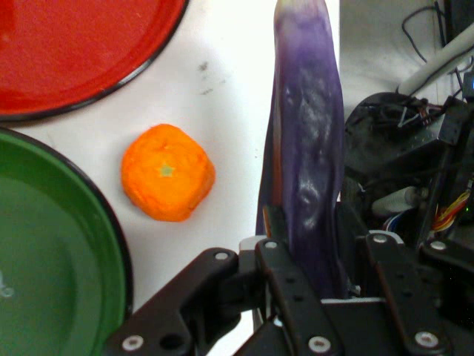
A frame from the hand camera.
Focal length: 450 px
(1) Going sideways from the right border of the picture to the small orange at (167, 182), would the path cross the long purple eggplant's horizontal position?
Solution: yes
(2) Which way does the small orange at (167, 182) slide in the picture if it's pulled away from the long purple eggplant, right or left?
Solution: left
(3) Which half of the photo would you search to find the part of the red plate at (67, 53), left or right?
Solution: left
(4) If the camera focused exactly on the small orange at (167, 182), would the long purple eggplant be blurred because it lies behind the focus or in front of the focus?
Solution: in front of the focus
(5) To centre the red plate at (67, 53) in the next shot, should the wrist yaw right or left?
Solution: left
(6) If this were one lens of a stereo pair, which would show the smaller disparity between left and right images: the long purple eggplant or the small orange at (167, 182)?
Solution: the small orange
